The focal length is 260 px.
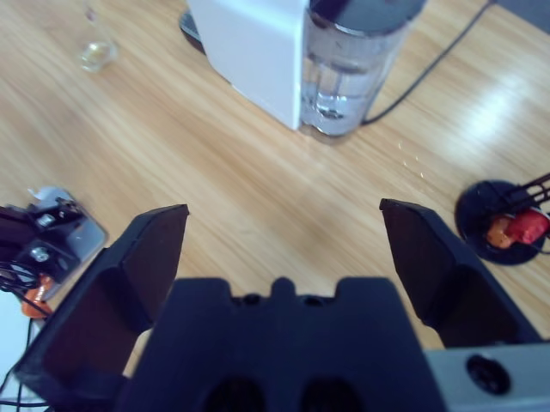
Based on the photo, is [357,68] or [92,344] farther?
[357,68]

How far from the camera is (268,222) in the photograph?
32.8 cm

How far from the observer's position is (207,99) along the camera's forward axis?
0.381 meters

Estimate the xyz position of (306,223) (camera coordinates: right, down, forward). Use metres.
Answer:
(0.031, 0.007, 0.326)

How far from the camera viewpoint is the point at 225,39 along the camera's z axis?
0.303 m

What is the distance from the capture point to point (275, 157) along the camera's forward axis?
13.87 inches

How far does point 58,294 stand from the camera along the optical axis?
31.0 cm

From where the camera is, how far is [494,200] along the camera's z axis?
0.313 m

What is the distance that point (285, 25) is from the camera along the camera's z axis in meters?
0.221

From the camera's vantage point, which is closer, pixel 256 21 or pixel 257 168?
pixel 256 21

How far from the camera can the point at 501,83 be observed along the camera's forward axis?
1.221 feet

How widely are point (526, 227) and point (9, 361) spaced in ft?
1.972

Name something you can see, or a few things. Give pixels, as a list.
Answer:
- glass [97, 52]

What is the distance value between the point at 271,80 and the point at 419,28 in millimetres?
294

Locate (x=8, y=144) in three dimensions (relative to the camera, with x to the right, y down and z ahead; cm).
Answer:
(-41.7, -11.2, 37.2)

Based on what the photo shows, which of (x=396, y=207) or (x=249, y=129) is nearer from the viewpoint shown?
(x=396, y=207)

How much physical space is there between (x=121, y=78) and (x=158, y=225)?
0.429 meters

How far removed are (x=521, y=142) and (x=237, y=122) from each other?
1.307 ft
